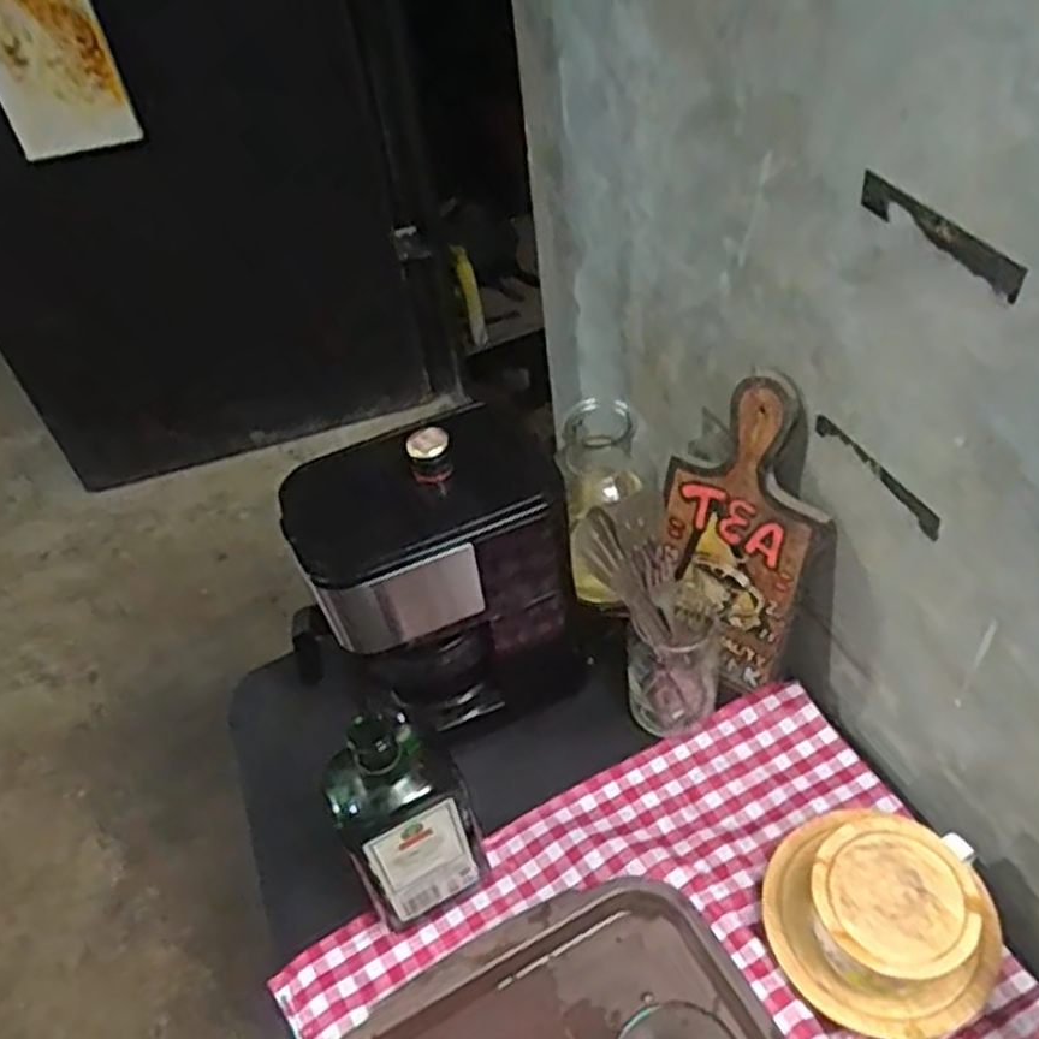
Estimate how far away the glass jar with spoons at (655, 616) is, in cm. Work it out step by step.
Edges: (618, 503), (694, 730)
True size ≈ 19.8 cm
Size in the image = sqrt((694 - 618)^2 + (730 - 503)^2) = 239 px
Focal length ≈ 920 px
Distance from the camera = focal length * true size / size in the image = 920 * 19.8 / 239 = 76.2 cm
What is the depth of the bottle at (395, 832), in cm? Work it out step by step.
Edges: (354, 717), (449, 904)
True size ≈ 15.1 cm
Size in the image = sqrt((449 - 354)^2 + (904 - 717)^2) = 210 px
Distance from the camera = focal length * true size / size in the image = 920 * 15.1 / 210 = 66.2 cm
